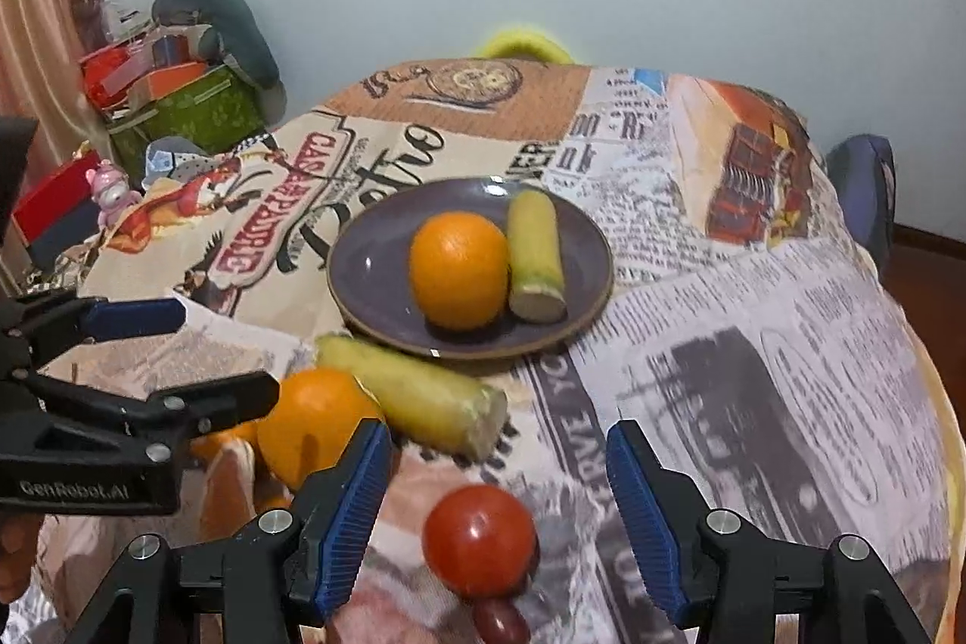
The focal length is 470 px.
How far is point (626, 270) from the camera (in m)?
0.315
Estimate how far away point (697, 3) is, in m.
0.987
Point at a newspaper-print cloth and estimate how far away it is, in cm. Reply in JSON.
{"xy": [755, 343], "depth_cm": 26.4}
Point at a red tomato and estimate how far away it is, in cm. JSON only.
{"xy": [477, 538], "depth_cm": 16.8}
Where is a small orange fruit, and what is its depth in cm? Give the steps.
Pixel: (461, 251)
Opposite edges: (458, 212), (458, 331)
Apparent span = 331 - 212 = 119 px
Physical span ~ 6.6 cm
Distance = focal length * physical span / apparent span = 470 * 6.6 / 119 = 26.1 cm
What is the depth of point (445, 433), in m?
0.216
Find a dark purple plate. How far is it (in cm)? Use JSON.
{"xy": [368, 262], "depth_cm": 32.2}
